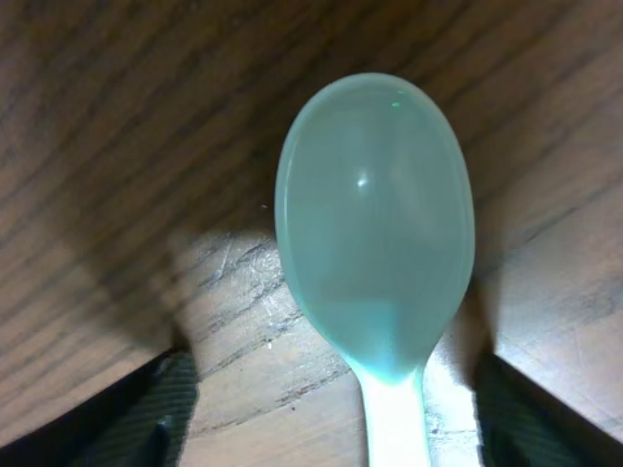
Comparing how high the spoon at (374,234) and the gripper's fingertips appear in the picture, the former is higher.
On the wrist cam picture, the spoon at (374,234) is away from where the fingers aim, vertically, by 40 mm up.
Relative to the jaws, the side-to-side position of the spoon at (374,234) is 8 mm to the right.
